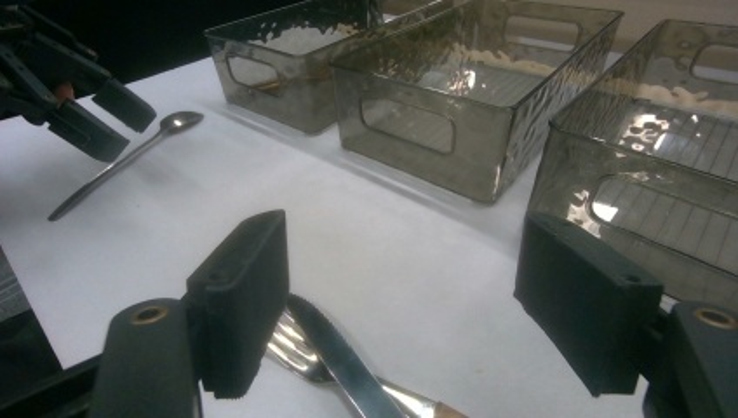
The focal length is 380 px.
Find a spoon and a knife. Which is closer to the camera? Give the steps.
Spoon: at (183, 119), depth ≈ 39.7 cm
Knife: at (336, 354), depth ≈ 18.0 cm
Compare the depths: 18.0 < 39.7
Closer: knife
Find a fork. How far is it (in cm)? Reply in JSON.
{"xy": [291, 350], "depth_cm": 19.5}
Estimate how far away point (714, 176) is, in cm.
16.1
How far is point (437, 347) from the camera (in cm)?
19.4
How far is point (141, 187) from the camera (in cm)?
31.5
